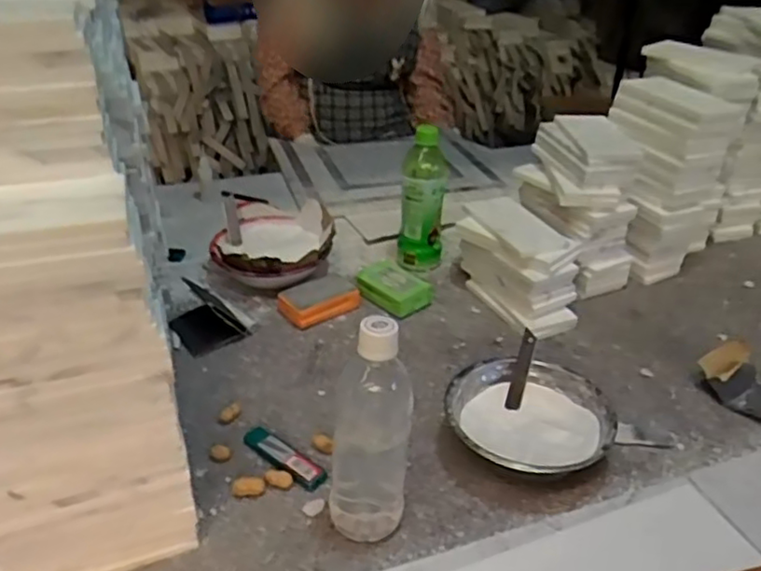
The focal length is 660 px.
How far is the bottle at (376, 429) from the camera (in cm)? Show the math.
Opposite edges: (381, 315), (363, 543)
Physical span: about 19.0 cm
Span in pixels = sqrt((381 - 363)^2 + (543 - 315)^2) = 229 px
Distance from the camera = focal length * physical span / span in pixels = 660 * 19.0 / 229 = 54.8 cm
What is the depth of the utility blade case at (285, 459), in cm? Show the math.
Opposite edges: (248, 430), (322, 484)
Physical span: about 8.9 cm
Span in pixels = sqrt((322 - 248)^2 + (484 - 430)^2) = 92 px
Distance from the camera = focal length * physical span / span in pixels = 660 * 8.9 / 92 = 63.8 cm
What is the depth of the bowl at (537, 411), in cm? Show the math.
Opposite edges: (444, 395), (614, 440)
Physical span: about 17.8 cm
Span in pixels = sqrt((614 - 444)^2 + (440 - 395)^2) = 176 px
Distance from the camera = focal length * physical span / span in pixels = 660 * 17.8 / 176 = 66.8 cm
